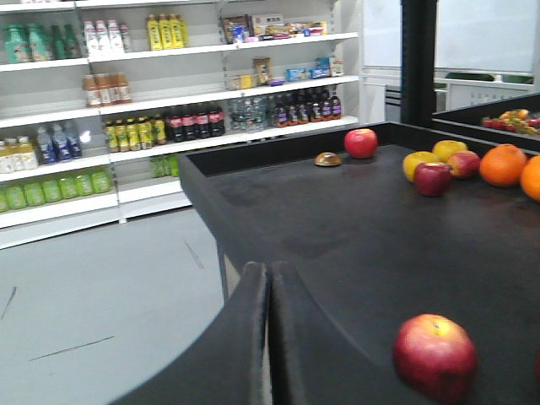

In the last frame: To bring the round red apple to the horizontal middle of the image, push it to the left.
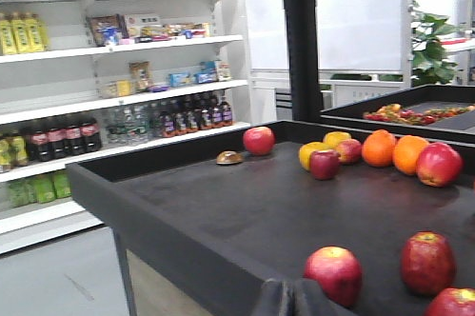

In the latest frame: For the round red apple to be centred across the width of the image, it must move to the left.
